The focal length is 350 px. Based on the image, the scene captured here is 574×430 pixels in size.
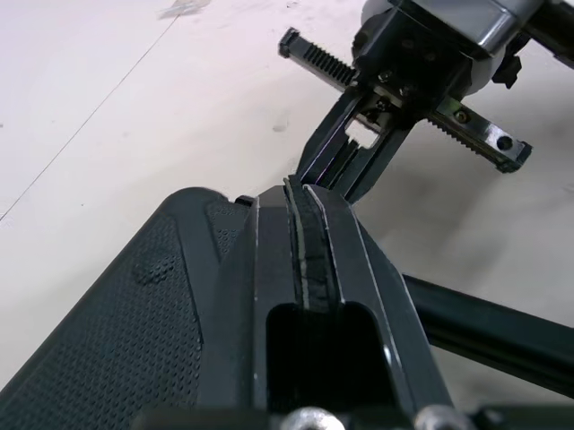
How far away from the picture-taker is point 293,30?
0.542 feet

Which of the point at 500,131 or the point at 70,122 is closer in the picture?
the point at 500,131

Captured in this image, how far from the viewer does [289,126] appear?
0.237m

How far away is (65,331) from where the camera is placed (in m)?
0.102

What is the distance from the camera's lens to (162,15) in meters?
0.428

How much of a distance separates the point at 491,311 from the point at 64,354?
0.399ft

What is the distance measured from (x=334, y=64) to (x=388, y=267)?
123 mm

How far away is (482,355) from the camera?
0.101 metres

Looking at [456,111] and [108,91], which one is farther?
[108,91]

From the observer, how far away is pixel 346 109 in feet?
0.474

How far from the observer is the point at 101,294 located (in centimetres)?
10.7

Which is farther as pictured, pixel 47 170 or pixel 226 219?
pixel 47 170

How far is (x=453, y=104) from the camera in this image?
0.134 m

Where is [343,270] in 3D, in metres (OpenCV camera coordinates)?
(0.010, 0.010, 0.062)

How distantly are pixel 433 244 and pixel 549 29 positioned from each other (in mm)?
97

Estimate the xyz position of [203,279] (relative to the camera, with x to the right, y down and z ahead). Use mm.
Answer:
(-24, 19, 101)

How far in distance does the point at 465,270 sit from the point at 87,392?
0.453 ft

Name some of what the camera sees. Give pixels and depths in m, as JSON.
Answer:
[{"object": "case lid", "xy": [135, 304], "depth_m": 0.102}]
